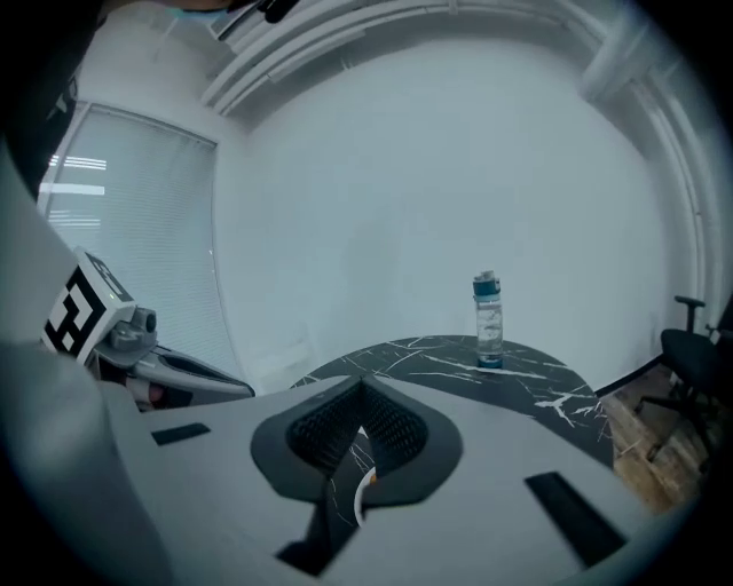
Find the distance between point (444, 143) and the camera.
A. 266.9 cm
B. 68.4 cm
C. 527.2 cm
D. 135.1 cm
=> B. 68.4 cm
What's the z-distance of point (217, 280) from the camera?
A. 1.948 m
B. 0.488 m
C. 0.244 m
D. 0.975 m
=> D. 0.975 m
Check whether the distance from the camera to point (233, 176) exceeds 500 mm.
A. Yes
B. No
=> A. Yes
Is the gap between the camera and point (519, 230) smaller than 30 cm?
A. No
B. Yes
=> A. No
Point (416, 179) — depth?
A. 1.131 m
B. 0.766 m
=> B. 0.766 m
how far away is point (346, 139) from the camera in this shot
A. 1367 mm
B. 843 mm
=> B. 843 mm
